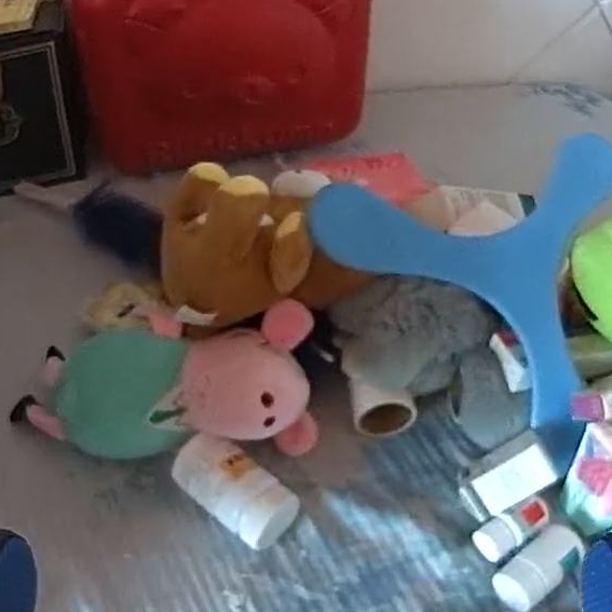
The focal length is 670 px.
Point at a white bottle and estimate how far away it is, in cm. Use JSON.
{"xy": [238, 490], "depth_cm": 40.8}
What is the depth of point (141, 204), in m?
0.603
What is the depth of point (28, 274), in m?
0.585
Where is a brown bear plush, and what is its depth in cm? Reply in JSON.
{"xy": [227, 242], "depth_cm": 40.5}
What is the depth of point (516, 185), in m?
0.725
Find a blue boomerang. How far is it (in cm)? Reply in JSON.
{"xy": [497, 274], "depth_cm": 43.5}
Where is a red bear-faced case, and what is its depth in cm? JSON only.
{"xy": [232, 58], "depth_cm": 59.2}
